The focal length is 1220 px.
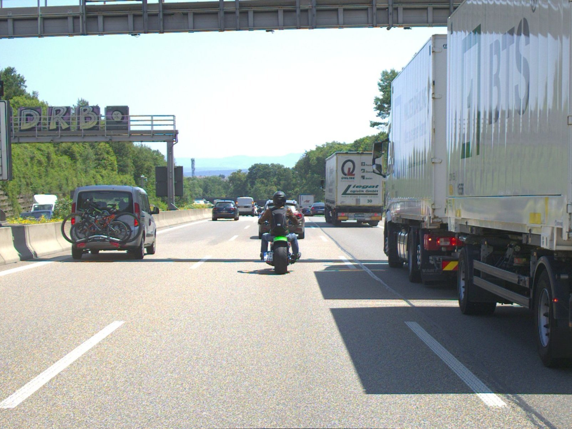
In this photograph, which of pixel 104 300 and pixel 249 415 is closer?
pixel 249 415

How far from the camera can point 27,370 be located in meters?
10.8

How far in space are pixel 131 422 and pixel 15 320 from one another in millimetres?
7321

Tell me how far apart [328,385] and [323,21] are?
21425 millimetres

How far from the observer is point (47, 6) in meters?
30.2

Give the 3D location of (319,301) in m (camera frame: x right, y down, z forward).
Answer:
(0.50, 1.29, 18.29)

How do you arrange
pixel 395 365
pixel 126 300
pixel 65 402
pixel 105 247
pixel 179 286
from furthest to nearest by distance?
pixel 105 247 > pixel 179 286 > pixel 126 300 > pixel 395 365 > pixel 65 402

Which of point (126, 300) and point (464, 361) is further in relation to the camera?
point (126, 300)

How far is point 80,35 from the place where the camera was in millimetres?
30558

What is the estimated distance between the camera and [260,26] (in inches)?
1204

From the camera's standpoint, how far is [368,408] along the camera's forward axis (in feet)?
29.5

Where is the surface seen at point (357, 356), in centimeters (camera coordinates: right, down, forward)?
(69, 137, 1187)

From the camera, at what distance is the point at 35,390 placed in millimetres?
9678

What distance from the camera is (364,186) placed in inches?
2532

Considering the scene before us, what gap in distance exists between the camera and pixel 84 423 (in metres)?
8.35

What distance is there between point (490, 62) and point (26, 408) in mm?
7488

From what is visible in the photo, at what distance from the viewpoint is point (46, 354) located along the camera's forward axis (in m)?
11.9

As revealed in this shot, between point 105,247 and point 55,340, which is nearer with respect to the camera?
point 55,340

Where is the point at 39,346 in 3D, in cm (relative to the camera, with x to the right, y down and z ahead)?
(-251, 134, 1250)

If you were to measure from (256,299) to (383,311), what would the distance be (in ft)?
8.84

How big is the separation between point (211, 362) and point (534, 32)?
14.1 ft

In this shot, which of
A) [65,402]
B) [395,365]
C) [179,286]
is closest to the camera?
[65,402]

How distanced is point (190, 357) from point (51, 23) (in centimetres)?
2030
